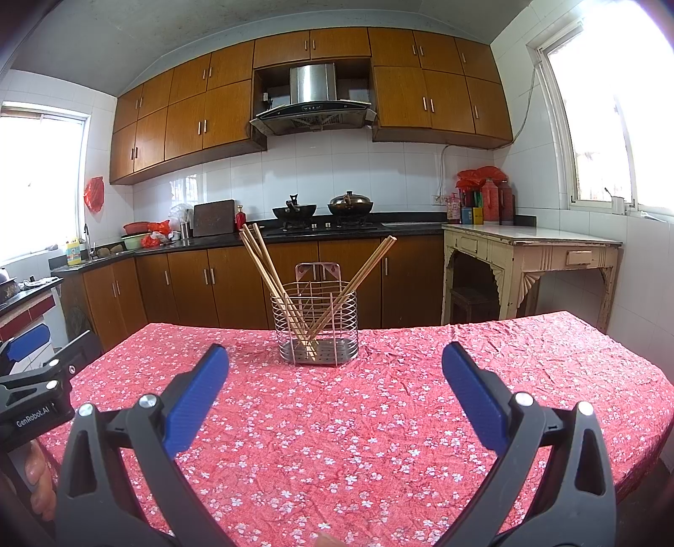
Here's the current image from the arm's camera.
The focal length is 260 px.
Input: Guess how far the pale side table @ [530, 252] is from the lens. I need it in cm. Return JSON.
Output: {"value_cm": 67.2}
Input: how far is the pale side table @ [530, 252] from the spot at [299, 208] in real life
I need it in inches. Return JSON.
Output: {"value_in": 51.0}
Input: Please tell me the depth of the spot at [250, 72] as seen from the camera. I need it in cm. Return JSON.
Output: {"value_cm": 137.1}
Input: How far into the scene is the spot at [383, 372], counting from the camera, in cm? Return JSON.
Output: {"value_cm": 38.5}
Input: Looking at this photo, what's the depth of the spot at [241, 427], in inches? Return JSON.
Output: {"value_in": 10.6}
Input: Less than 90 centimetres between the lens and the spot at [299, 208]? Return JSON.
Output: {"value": false}
